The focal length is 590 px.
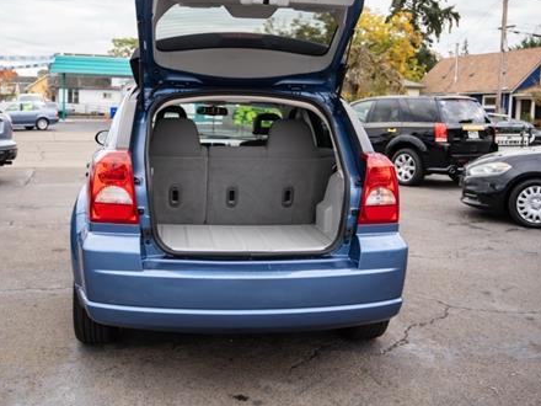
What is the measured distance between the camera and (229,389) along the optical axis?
313 cm

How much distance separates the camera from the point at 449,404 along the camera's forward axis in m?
3.08

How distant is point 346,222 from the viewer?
10.9 feet

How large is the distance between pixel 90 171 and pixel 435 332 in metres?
2.48

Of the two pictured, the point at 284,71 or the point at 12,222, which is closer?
the point at 284,71

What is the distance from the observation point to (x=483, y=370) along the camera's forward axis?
349 centimetres

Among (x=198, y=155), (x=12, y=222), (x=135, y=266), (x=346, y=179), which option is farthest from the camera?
(x=12, y=222)

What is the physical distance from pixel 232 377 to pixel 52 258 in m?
2.87

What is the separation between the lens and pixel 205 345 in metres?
3.66

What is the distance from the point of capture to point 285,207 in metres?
4.24

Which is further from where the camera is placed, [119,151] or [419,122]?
[419,122]

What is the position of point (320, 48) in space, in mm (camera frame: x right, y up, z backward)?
(314, 975, -3690)

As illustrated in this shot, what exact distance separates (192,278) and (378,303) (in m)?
1.00

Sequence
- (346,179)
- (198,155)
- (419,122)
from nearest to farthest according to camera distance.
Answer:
(346,179) < (198,155) < (419,122)

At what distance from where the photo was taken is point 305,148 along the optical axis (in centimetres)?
425

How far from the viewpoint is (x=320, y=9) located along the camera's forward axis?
3335mm

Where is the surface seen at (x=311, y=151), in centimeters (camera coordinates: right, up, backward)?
(29, 37, -424)

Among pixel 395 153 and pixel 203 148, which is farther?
pixel 395 153

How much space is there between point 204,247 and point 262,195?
3.35 feet

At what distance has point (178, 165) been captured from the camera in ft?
13.2

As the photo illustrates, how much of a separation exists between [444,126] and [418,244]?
4.76 m

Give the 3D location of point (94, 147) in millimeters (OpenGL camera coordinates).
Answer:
(-5874, 1858, -19163)

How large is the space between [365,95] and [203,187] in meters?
29.7
